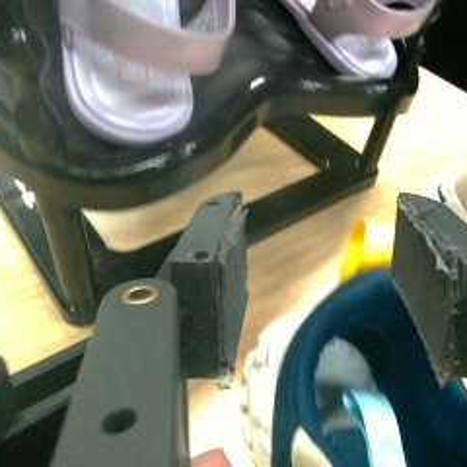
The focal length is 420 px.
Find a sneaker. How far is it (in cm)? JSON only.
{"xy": [349, 405], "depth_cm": 16.7}
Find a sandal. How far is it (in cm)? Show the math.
Location: (131, 53)
Endpoints: (65, 71), (213, 71)
Apparent size = 213 - 65 = 148 px
Real size: about 5.7 cm
Depth = focal length * real size / apparent size = 420 * 5.7 / 148 = 16.2 cm
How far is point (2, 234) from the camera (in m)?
0.259
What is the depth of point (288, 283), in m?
0.278
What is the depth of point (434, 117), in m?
0.492
